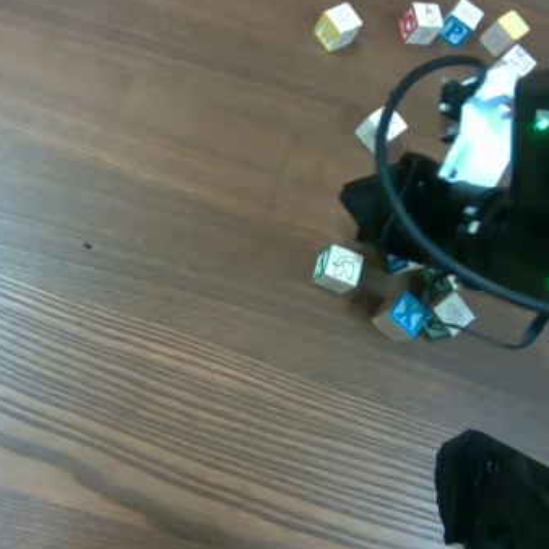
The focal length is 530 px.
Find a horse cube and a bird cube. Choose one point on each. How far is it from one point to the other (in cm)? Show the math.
Horse cube: at (466, 13), depth ≈ 55.7 cm
Bird cube: at (340, 25), depth ≈ 52.2 cm
Offset across the image ≈ 14.8 cm
Depth offset = 55.7 - 52.2 = 3.5 cm
Distance = √(offset across the image² + depth offset²) = √(14.8² + 3.5²) = 15.2 cm
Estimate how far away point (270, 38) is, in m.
0.54
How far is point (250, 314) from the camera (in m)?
0.45
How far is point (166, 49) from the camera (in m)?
0.51
